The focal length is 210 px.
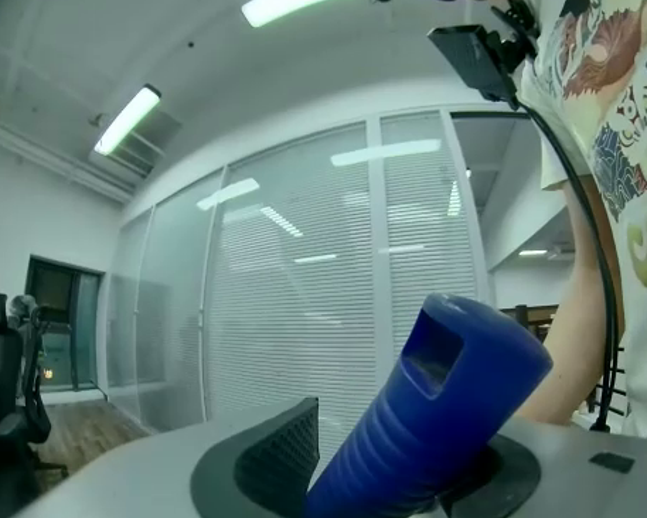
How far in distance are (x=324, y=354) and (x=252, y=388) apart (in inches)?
21.01

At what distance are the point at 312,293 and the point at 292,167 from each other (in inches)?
35.64

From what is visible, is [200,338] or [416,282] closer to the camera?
[416,282]

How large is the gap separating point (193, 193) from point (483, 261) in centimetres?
235.5

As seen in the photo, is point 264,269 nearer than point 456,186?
No

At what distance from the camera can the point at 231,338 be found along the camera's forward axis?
4.189ft

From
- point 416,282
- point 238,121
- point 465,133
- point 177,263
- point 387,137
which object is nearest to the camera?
point 416,282

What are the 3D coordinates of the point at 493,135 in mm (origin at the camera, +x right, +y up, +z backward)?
(2280, 1883, -2292)

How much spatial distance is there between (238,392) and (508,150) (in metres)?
4.36

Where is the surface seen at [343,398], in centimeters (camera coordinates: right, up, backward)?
(7.7, -67.7, -90.0)

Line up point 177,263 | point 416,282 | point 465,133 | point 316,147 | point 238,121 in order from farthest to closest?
1. point 465,133
2. point 238,121
3. point 177,263
4. point 316,147
5. point 416,282

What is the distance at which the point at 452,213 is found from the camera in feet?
3.13

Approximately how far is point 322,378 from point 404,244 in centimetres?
79.9

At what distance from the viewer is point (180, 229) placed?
1.85 meters

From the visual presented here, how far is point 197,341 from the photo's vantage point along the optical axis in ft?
4.58

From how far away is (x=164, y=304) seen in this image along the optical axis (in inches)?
66.36

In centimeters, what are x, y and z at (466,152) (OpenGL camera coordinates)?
(209.7, 174.0, -272.2)

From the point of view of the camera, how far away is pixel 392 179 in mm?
1144

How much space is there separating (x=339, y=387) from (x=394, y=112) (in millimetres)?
1703

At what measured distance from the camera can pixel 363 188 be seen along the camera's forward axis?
47.24 inches

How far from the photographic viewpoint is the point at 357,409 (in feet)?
2.80

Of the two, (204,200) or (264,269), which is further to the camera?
(204,200)

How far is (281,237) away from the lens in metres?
1.33
